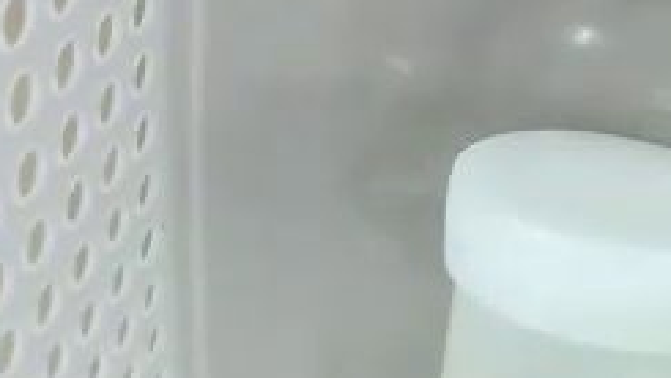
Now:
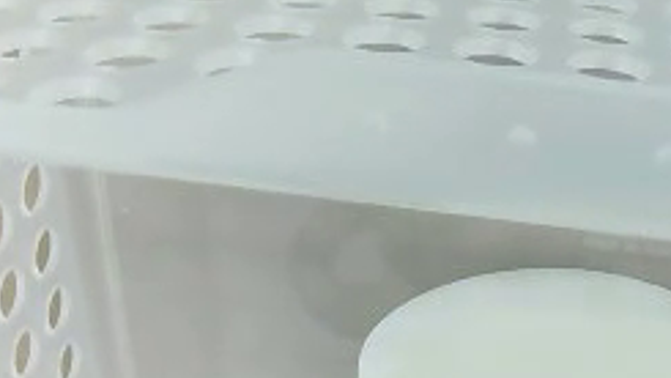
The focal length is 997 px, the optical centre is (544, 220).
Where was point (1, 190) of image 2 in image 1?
[116, 0]
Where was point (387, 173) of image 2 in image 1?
out of view
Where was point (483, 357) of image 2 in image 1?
[565, 174]
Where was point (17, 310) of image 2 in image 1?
[112, 121]
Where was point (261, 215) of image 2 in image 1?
[352, 56]
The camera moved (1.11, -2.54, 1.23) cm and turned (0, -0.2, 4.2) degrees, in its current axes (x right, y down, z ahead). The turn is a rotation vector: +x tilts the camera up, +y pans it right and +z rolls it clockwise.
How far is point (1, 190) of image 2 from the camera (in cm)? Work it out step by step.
Match in image 1: (116, 0)
Lens distortion: too large to triangulate
Estimated depth ≈ 13.4 cm
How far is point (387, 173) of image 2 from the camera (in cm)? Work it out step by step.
Match in image 1: out of view, so can't triangulate
Estimated depth ≈ 6.8 cm
